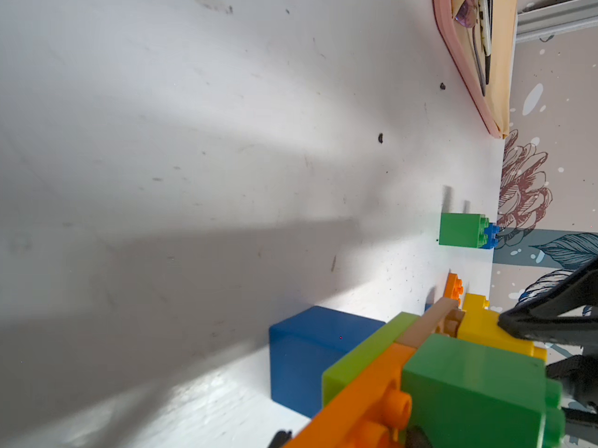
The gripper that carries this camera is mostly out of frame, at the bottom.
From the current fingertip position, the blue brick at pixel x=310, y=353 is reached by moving 1 cm to the left, 0 cm up and 3 cm forward.
